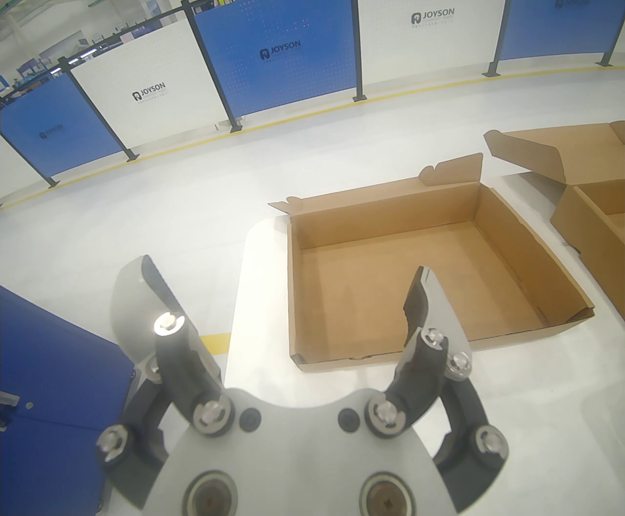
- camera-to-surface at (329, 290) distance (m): 0.36
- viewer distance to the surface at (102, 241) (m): 1.87
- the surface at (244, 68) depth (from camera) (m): 2.31
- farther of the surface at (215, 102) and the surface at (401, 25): surface at (215, 102)
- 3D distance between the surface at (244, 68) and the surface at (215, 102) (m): 0.50
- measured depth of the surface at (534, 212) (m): 0.38
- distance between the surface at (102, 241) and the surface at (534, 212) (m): 2.55
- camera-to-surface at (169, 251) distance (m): 1.61
